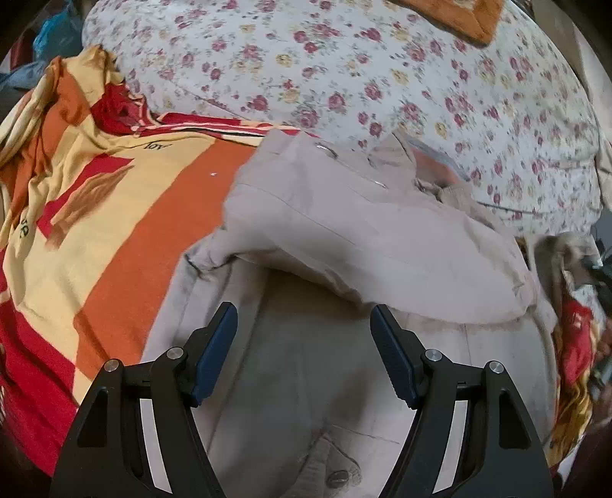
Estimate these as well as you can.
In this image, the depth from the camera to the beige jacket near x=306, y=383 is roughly 4.8 inches.
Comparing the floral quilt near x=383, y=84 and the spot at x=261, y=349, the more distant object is the floral quilt near x=383, y=84.
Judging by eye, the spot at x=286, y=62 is 10.4 inches from the camera.
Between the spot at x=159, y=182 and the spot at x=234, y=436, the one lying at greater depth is the spot at x=159, y=182.
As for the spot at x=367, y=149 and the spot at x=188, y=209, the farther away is the spot at x=367, y=149.
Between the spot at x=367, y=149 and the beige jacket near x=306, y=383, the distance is 12.2 inches.
